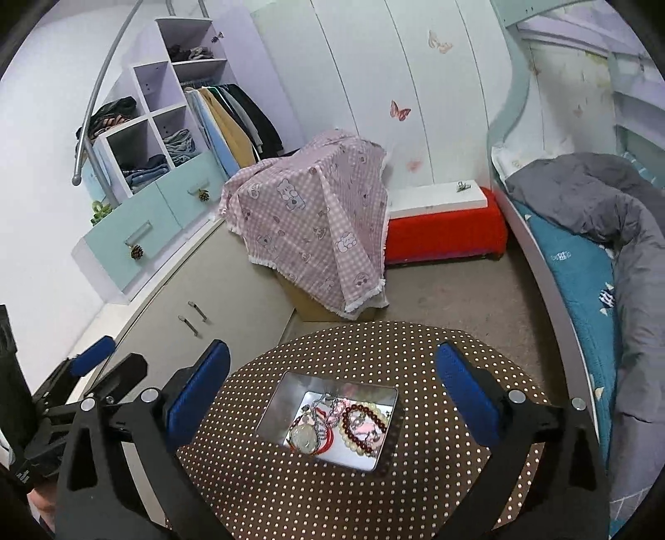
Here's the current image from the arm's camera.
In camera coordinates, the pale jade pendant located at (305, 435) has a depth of 27.9 cm.
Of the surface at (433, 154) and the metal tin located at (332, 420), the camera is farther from the surface at (433, 154).
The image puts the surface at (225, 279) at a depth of 100.4 cm.
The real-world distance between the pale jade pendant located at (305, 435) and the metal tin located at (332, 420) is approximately 4.2 cm.
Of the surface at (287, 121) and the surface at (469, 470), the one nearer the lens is the surface at (469, 470).
